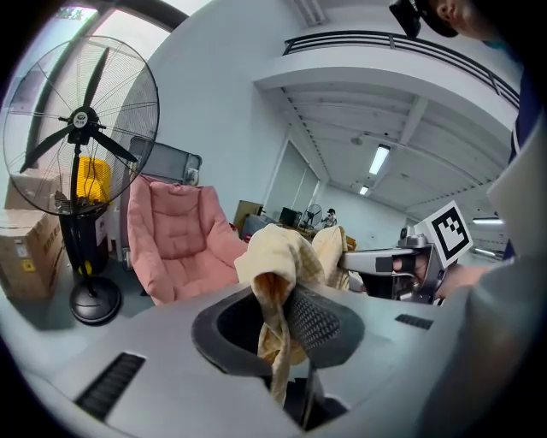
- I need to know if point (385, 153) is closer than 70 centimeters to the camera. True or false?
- False
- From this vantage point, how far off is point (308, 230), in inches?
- About 181.3 inches
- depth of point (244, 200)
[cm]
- About 217.1 centimeters
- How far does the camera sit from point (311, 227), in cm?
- About 472.0 centimeters
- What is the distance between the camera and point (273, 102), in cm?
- About 175.9 centimeters
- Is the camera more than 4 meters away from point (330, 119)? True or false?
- False
